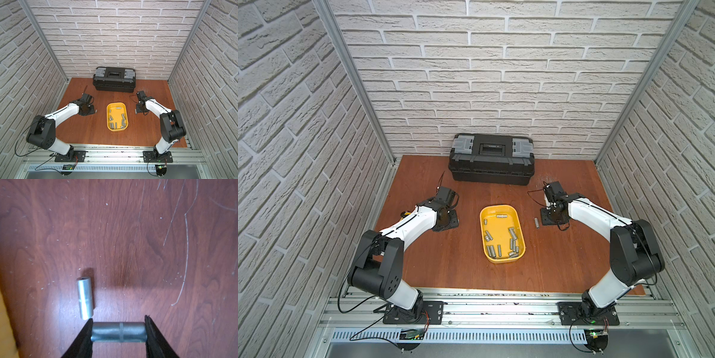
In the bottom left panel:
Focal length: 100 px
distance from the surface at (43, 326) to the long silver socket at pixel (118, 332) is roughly thirteen centimetres
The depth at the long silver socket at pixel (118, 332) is seven centimetres.
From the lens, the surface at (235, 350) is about sixteen centimetres away.
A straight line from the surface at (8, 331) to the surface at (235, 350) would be thirty-three centimetres long.
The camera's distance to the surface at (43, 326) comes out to fourteen centimetres.
